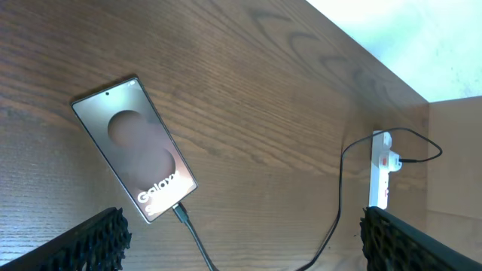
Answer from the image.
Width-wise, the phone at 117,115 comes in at 0.077 m.
